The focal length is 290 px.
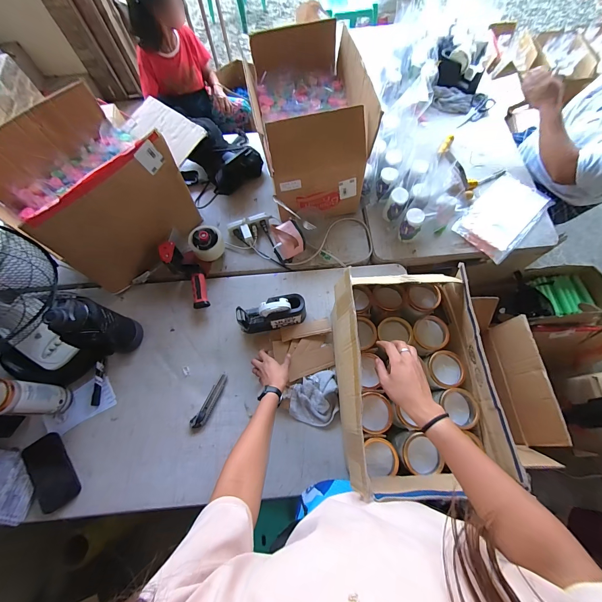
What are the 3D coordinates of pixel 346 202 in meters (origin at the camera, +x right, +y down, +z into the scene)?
(0.146, -0.317, 0.919)

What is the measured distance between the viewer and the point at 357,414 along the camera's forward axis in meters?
0.495

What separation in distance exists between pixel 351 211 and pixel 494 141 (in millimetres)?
702

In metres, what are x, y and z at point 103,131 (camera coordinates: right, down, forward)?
(-0.562, -0.481, 0.813)

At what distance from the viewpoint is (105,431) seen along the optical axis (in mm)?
764

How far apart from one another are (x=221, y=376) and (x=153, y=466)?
26.6 centimetres

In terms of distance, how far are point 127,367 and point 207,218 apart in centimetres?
53.7

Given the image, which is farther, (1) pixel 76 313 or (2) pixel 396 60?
(2) pixel 396 60

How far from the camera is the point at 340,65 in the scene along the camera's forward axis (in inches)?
34.39

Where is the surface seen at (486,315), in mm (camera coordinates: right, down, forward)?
(615, 47, 946)

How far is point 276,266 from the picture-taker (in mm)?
920

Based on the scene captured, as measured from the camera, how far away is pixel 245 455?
18.88 inches

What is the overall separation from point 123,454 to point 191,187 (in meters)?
0.873

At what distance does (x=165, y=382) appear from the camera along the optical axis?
0.785 m

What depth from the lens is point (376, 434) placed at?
0.590 meters

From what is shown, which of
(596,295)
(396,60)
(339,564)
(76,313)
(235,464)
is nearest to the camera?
(339,564)

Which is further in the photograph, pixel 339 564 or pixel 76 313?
pixel 76 313

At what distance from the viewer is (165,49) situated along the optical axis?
1.694m

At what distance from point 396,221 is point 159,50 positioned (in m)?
1.790

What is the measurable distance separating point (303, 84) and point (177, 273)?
704mm

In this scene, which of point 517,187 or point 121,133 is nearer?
point 121,133

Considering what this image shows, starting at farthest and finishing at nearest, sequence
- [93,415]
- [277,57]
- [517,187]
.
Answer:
[517,187], [277,57], [93,415]

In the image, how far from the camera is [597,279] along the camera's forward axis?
1455mm
